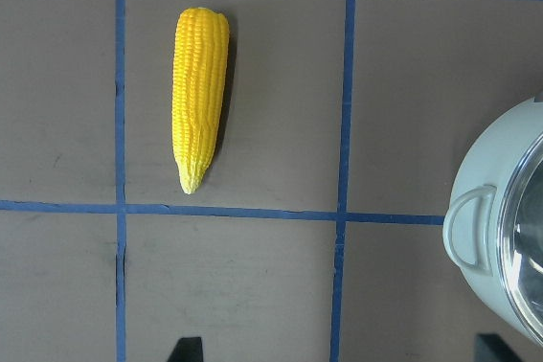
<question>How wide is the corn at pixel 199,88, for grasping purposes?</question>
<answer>5.1 centimeters</answer>
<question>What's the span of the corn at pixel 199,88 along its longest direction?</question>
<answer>18.3 centimeters</answer>
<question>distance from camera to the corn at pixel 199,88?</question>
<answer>42.7 centimeters</answer>
